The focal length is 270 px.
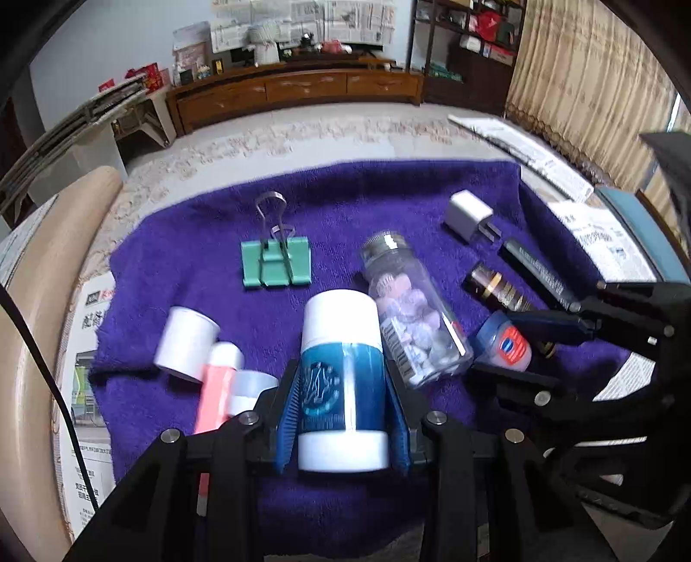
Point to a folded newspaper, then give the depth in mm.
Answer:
[518, 147], 336 mm

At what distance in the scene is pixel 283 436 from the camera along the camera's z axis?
0.07m

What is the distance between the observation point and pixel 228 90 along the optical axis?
1.21 meters

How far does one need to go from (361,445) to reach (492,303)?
12.3 cm

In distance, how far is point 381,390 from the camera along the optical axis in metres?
0.10

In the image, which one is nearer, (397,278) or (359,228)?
(397,278)

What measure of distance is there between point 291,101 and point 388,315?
6.312 feet

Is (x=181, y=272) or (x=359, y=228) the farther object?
(x=359, y=228)

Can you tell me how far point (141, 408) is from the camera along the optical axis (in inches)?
3.76

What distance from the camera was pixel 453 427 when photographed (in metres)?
0.07

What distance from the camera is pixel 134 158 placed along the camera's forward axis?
1.26 m

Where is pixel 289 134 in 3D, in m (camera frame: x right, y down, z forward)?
(-0.070, -0.223, 0.300)

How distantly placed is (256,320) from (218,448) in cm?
9.1

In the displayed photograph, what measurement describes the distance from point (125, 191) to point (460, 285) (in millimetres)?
407

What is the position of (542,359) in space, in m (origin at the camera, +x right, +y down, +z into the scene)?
(0.129, 0.038, 0.132)

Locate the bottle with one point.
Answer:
[341, 380]

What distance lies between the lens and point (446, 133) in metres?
0.32

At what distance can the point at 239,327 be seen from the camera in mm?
144

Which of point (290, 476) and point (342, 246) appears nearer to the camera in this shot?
point (290, 476)
